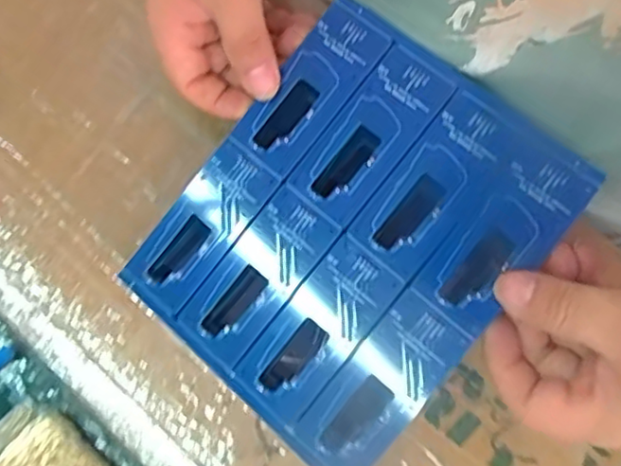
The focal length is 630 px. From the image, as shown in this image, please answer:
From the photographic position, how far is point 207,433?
0.349 metres

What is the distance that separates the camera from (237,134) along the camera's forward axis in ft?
1.090

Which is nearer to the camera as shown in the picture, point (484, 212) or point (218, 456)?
point (484, 212)

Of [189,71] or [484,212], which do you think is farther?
[189,71]

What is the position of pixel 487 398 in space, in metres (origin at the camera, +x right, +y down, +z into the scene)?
(0.096, 0.089, 0.342)

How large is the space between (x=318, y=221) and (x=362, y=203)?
0.024 metres

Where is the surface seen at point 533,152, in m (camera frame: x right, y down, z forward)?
(0.106, -0.039, 0.293)

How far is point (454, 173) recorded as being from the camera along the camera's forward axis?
0.988 feet

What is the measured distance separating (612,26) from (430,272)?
5.26 inches

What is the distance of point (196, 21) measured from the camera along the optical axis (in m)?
0.317

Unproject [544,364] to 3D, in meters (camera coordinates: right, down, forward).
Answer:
(0.109, 0.060, 0.291)

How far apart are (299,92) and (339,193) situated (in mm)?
58

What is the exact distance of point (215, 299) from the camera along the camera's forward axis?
0.330 m

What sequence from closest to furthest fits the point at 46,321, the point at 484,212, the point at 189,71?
1. the point at 484,212
2. the point at 189,71
3. the point at 46,321

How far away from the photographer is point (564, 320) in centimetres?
26.2

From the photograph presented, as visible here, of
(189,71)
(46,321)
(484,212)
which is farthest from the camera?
(46,321)

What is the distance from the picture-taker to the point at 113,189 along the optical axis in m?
0.369

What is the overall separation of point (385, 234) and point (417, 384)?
0.072 m

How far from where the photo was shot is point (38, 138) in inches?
14.79

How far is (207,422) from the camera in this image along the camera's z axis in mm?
350

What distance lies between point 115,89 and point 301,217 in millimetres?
149

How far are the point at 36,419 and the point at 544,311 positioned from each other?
0.270 metres

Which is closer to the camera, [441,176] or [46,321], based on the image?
[441,176]
